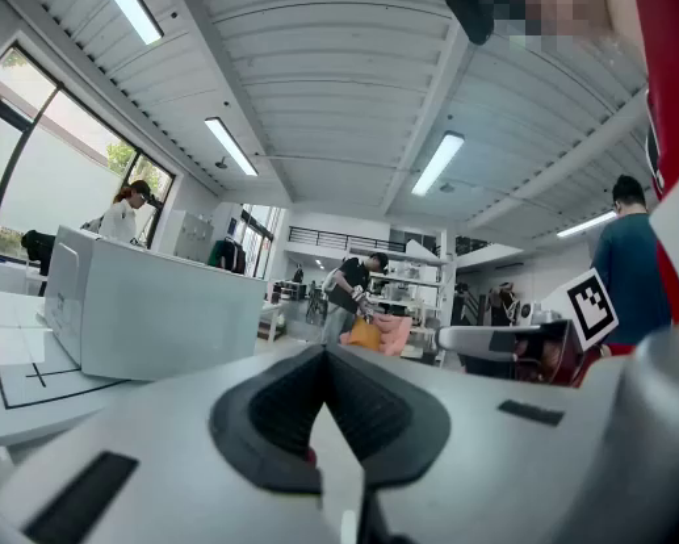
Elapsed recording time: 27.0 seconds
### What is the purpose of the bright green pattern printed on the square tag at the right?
The pattern is black, not green.

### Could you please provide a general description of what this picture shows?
The picture shows a wide-angle view past dark gripper jaws into a bright indoor workspace, with several people standing among tables, shelves and equipment.

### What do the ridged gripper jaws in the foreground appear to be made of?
They appear to be made of rubber or a flexible plastic.

### Is the microwave seen at (150,310) or point (281,200) the nearer one?
The microwave seen at (150,310)

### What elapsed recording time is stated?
27.0 seconds

